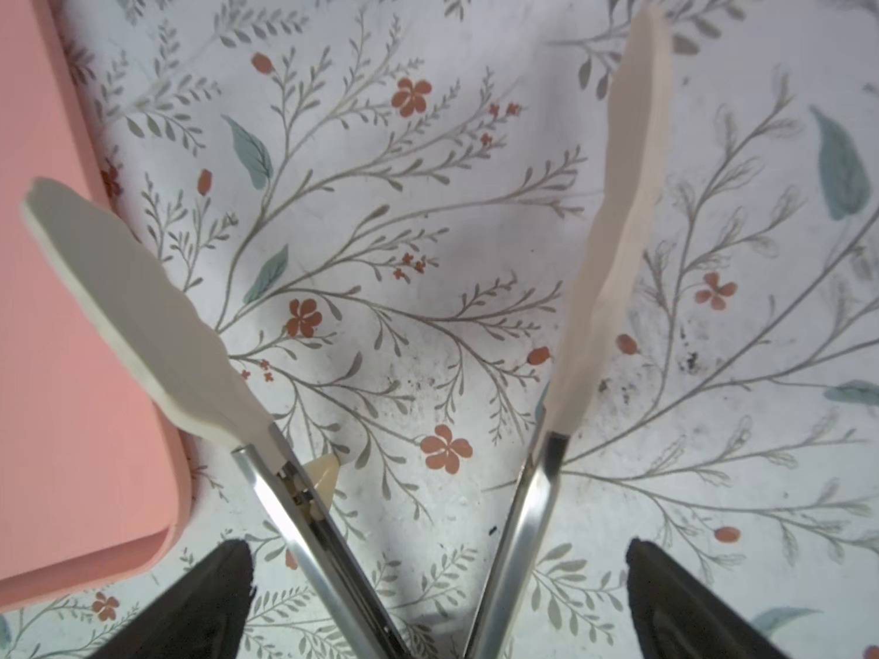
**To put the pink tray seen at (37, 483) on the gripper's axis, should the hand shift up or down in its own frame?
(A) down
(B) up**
A

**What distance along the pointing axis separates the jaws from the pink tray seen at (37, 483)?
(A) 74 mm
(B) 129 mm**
A

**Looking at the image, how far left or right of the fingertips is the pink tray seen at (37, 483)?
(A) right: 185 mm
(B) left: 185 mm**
B

